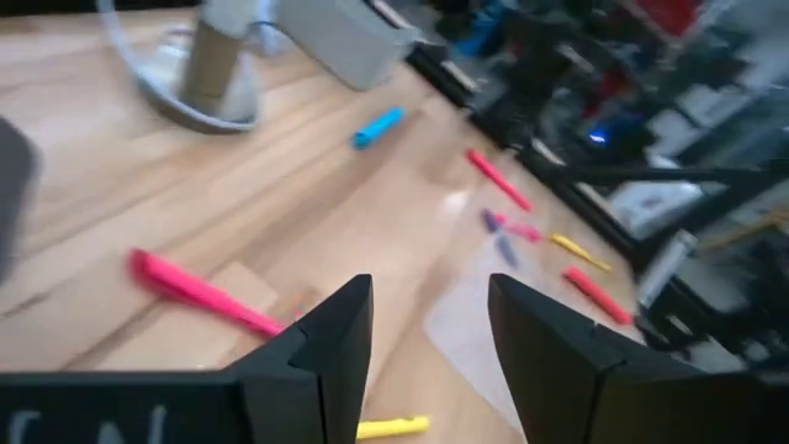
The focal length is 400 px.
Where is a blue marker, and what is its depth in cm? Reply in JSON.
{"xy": [371, 133], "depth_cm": 46.0}
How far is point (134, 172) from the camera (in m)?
0.280
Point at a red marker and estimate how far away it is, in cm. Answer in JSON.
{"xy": [475, 158], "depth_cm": 60.5}
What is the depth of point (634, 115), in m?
3.592
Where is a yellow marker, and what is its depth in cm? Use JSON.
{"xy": [417, 423], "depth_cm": 27.5}
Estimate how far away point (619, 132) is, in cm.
367.6
